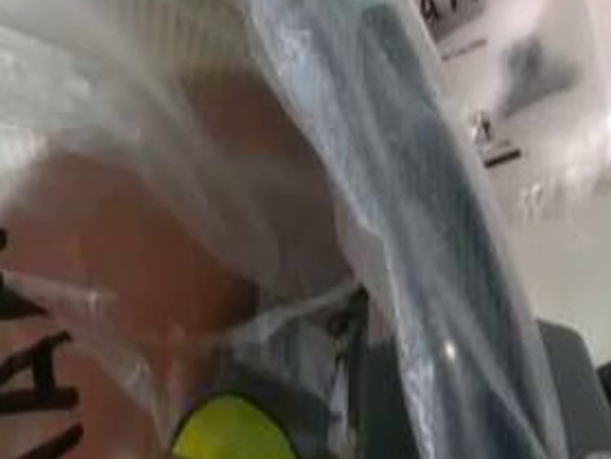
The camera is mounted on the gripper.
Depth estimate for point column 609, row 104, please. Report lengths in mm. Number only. 343
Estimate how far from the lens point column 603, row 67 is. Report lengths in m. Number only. 0.339
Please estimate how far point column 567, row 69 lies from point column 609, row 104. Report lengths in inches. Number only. 1.0
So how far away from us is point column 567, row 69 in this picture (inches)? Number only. 13.8
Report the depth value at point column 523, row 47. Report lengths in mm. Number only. 358
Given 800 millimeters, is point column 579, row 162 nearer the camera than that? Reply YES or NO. YES.
